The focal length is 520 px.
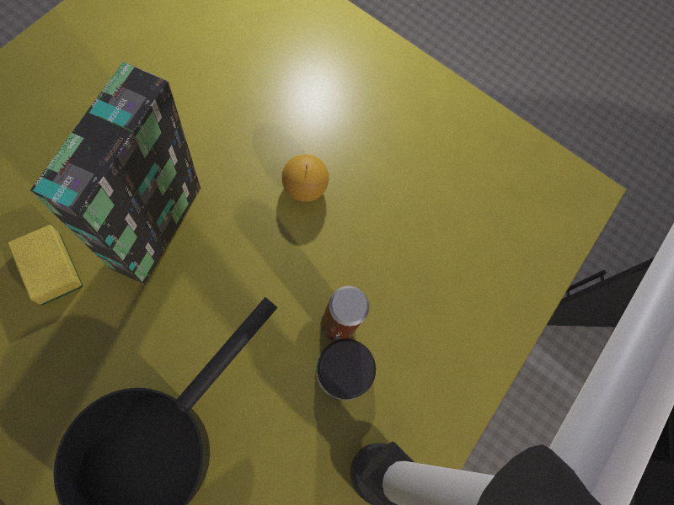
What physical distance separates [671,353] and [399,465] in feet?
1.092

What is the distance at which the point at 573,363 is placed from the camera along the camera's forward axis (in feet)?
5.163

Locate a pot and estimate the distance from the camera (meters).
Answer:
[145,438], 0.711 meters

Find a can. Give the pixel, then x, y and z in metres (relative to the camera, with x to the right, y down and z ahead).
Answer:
(345, 312), at (0.010, 0.077, 0.666)

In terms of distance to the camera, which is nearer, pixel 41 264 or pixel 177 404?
pixel 177 404

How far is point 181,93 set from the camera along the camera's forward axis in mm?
893

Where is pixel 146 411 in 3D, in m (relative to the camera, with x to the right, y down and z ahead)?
(-0.264, 0.221, 0.722)

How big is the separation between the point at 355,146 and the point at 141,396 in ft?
1.699

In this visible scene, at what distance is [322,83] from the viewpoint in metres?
0.931

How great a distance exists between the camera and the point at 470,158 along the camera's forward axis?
3.009ft

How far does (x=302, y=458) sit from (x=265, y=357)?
150 millimetres

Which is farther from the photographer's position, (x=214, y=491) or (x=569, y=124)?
(x=569, y=124)

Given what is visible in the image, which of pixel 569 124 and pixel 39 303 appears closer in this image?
pixel 39 303

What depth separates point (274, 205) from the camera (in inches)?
33.31

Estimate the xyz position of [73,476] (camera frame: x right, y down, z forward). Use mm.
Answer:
(-328, 280, 651)

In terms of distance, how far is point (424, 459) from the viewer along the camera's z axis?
74.8 cm

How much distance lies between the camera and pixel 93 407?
643mm

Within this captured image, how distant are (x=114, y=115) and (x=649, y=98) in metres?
2.003

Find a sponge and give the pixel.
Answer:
(45, 265)

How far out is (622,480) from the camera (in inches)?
10.85
